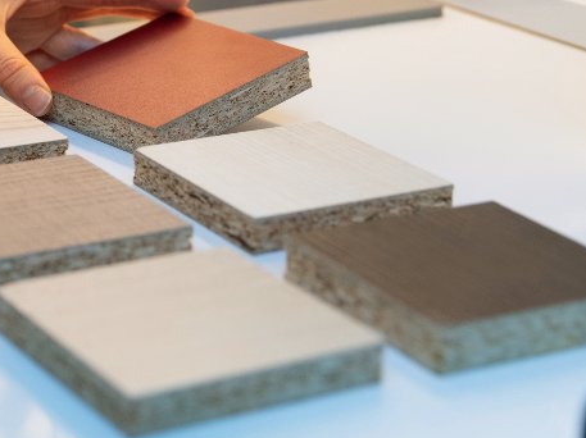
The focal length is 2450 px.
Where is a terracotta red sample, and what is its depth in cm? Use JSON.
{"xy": [173, 82], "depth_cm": 109.5}
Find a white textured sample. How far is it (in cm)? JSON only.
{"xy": [290, 168], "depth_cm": 99.6}
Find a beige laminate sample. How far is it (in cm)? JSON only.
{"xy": [184, 340], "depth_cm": 85.4}
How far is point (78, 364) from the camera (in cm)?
84.7
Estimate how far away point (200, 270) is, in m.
0.90
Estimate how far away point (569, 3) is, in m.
1.25
